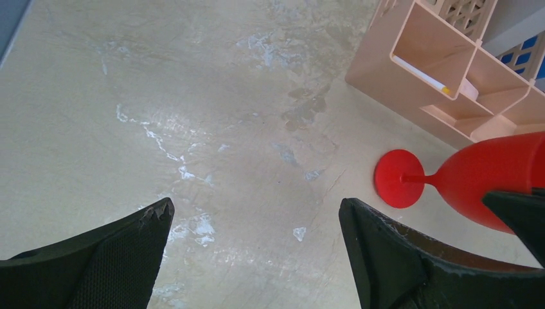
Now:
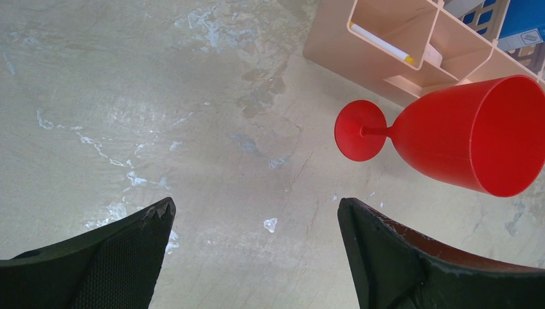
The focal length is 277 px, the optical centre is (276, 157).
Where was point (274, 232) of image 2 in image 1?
[301, 241]
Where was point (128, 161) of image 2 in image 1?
[181, 157]
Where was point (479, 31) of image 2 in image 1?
[516, 71]
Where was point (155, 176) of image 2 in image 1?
[202, 173]
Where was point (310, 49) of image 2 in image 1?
[352, 75]
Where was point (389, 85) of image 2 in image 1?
[424, 113]
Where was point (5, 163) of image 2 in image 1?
[86, 146]
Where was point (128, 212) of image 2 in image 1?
[175, 202]
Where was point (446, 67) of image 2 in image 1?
[482, 102]
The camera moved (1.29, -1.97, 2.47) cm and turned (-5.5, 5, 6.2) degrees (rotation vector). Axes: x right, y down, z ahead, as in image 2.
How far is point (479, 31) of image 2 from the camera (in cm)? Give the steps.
In image 1: (516, 71)
Lens distortion: small
Corrected for the turn = (516, 71) rotated by (5.5, -5, -6.2) degrees = (473, 24)
Shift in y = 24 − 31 = -7 px, too small to triangulate
Depth by eye ≈ 29.8 cm
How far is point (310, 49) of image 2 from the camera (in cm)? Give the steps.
In image 1: (352, 75)
Lens distortion: small
Corrected for the turn = (352, 75) rotated by (5.5, -5, -6.2) degrees = (318, 40)
Shift in y = 40 − 49 = -9 px, too small to triangulate
Depth by eye ≈ 29.0 cm
